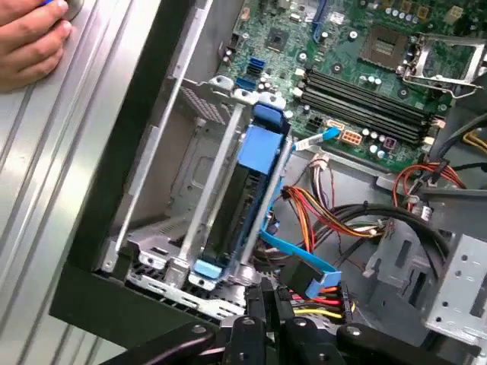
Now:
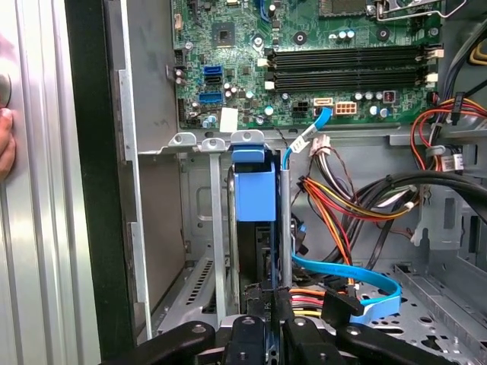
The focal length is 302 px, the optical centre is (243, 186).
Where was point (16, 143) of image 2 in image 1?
[63, 54]
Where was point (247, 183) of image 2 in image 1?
[257, 136]
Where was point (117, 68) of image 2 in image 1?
[198, 6]
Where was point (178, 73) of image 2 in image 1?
[228, 53]
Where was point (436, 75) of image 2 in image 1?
[432, 140]
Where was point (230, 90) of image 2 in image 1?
[264, 84]
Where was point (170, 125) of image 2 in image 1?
hidden
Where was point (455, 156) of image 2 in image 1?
[424, 208]
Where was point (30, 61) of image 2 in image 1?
out of view
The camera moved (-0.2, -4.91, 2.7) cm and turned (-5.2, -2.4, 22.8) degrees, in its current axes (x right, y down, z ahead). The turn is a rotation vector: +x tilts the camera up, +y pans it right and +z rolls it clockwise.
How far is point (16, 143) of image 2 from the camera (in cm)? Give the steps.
In image 1: (63, 54)
Lens distortion: small
With the camera's turn undone = (63, 54) rotated by (5.2, 2.4, -22.8) degrees = (32, 105)
Disparity in y = 105 − 143 = -38 px
Pixels from centre = 105 − 186 = -81 px
Depth = (focal length × move down − pixels from centre × move ahead) / disparity = (302 × (-4.91) − (-81) × 2.7) / (-38) = (-1482.82 − (-218.7)) / (-38) = -1264.12 / (-38) = 33.3 cm
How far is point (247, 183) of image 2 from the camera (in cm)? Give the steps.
In image 1: (257, 136)
Lens distortion: small
With the camera's turn undone = (257, 136) rotated by (5.2, 2.4, -22.8) degrees = (243, 104)
Disparity in y = 104 − 183 = -79 px
Pixels from centre = 104 − 186 = -82 px
Depth = (focal length × move down − pixels from centre × move ahead) / disparity = (302 × (-4.91) − (-82) × 2.7) / (-79) = (-1482.82 − (-221.4)) / (-79) = -1261.42 / (-79) = 16.0 cm
